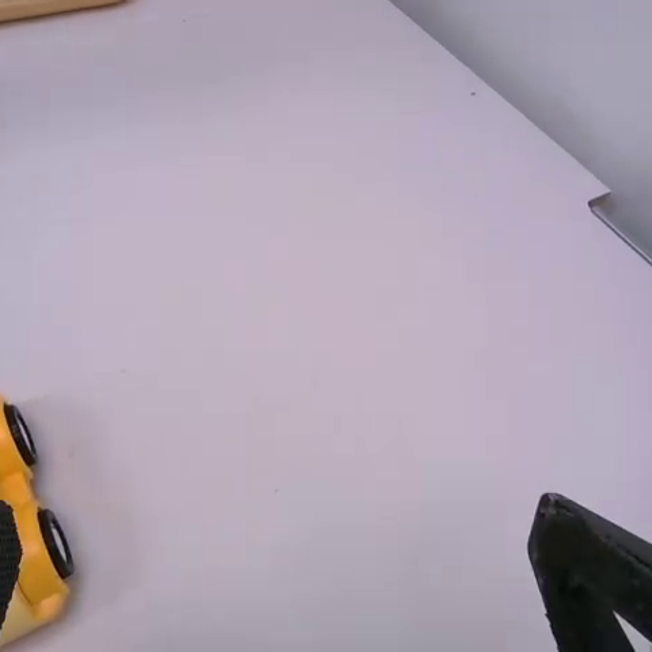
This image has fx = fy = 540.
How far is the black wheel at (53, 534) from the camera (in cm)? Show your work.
Actual size ≈ 2.7 cm
Edges: (42, 508), (70, 576)
Size in pixels = √((70 - 42)² + (576 - 508)²) = 74 px
Distance from the camera = focal length × actual size / size in pixels = 540 × 2.7 / 74 = 19.7 cm
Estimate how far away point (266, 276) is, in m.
0.292
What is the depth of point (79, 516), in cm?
21.7
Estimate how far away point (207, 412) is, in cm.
24.7
